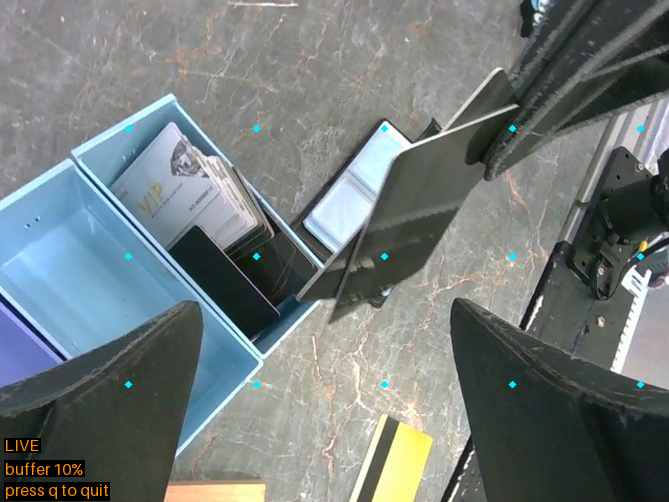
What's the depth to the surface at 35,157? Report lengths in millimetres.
approx. 321 millimetres
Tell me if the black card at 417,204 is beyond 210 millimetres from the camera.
no
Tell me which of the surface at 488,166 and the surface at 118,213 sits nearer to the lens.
the surface at 488,166
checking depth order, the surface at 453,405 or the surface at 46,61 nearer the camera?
the surface at 46,61
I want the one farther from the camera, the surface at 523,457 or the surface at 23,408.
the surface at 523,457
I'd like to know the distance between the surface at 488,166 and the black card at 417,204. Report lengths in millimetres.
approx. 27 millimetres
